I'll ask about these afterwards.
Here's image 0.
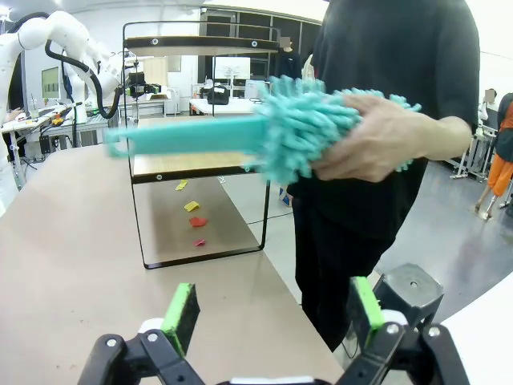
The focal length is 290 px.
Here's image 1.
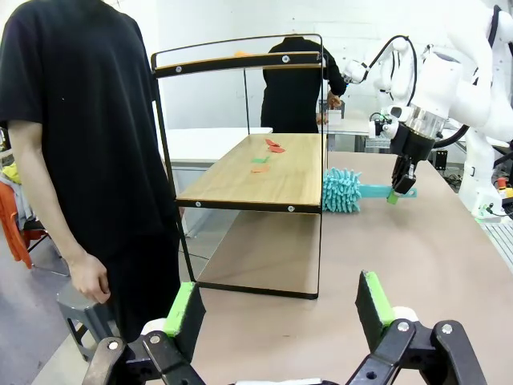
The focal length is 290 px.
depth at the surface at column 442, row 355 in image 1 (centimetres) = 7.6
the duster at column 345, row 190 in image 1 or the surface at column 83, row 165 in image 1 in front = surface at column 83, row 165 in image 1
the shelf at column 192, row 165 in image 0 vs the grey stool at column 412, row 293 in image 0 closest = shelf
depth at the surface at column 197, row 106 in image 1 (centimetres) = 236.3
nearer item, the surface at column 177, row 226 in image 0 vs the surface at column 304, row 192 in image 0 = surface at column 177, row 226 in image 0
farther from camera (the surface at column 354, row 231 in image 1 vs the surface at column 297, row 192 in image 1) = surface at column 354, row 231 in image 1
